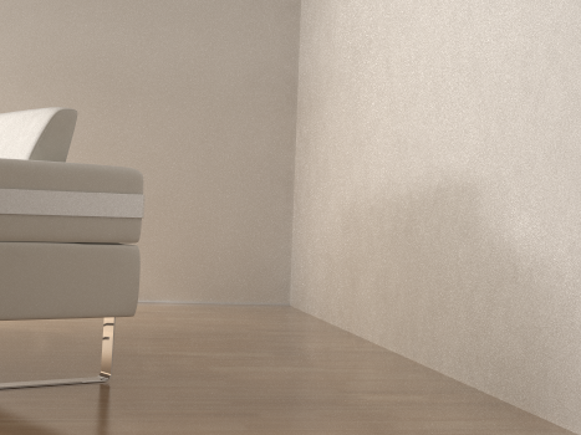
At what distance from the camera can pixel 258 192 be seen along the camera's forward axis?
570 cm

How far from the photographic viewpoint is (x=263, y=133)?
225 inches

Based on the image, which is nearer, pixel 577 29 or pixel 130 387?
pixel 577 29

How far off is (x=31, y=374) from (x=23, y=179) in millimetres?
656

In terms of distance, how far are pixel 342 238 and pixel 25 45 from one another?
198 centimetres

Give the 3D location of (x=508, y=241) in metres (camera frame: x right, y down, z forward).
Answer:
(0.58, 0.06, 2.93)

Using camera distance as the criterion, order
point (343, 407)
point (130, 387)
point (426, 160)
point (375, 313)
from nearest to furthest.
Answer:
point (343, 407) < point (130, 387) < point (426, 160) < point (375, 313)

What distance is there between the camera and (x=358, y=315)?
440 cm

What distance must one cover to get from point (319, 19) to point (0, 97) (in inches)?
64.5

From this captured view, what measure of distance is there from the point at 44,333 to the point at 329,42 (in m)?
1.90

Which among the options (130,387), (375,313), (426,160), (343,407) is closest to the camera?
(343,407)

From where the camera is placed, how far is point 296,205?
5664 mm

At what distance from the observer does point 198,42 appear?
5.63m

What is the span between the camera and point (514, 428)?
257 centimetres

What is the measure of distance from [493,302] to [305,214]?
2.48 m

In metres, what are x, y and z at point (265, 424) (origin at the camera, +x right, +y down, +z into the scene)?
(-0.05, 0.46, 2.52)

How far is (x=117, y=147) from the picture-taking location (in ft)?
18.2

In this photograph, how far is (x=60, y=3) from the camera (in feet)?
18.0

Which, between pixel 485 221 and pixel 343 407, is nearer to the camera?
pixel 343 407

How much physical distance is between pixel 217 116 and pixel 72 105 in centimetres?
74

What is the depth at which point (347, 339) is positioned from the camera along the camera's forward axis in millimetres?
4255

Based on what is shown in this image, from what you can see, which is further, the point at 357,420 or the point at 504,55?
the point at 504,55

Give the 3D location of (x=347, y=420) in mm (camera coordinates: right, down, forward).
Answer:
(133, 462, 2597)
